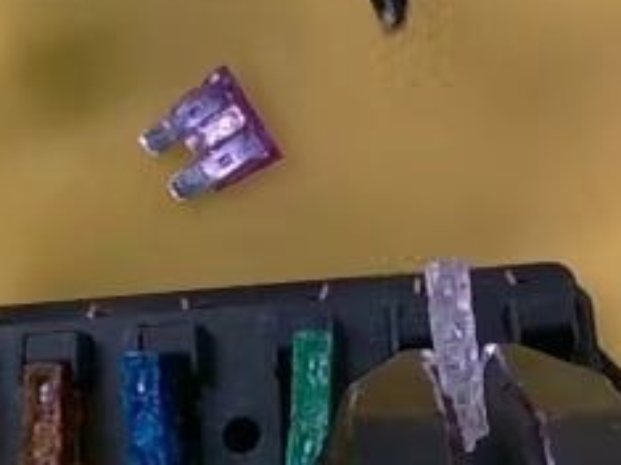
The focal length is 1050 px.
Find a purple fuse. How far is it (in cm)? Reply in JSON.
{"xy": [215, 120], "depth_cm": 16.8}
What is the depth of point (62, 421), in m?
0.129
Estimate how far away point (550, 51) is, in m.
0.175
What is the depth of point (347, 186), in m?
0.169
